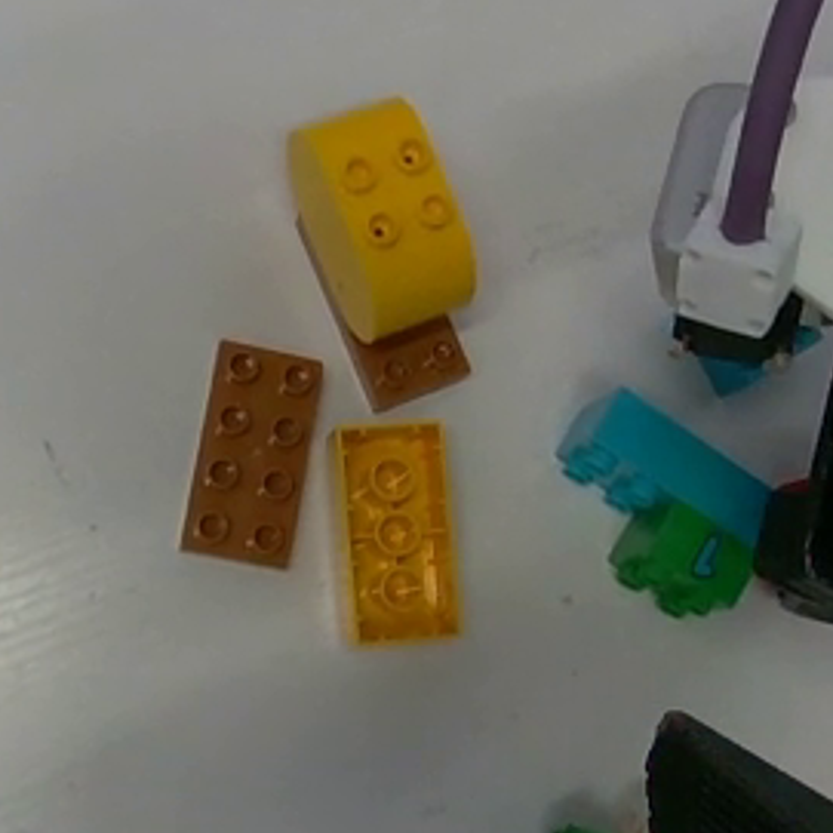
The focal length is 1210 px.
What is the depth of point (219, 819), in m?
0.35
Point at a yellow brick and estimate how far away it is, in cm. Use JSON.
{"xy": [379, 204], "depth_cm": 32.4}
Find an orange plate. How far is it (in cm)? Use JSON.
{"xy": [394, 530], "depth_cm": 35.7}
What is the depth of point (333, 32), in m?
0.37
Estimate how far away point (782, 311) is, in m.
0.24
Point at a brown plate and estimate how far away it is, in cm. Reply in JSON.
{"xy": [259, 453], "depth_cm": 35.4}
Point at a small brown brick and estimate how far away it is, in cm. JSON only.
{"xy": [413, 364], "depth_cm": 36.3}
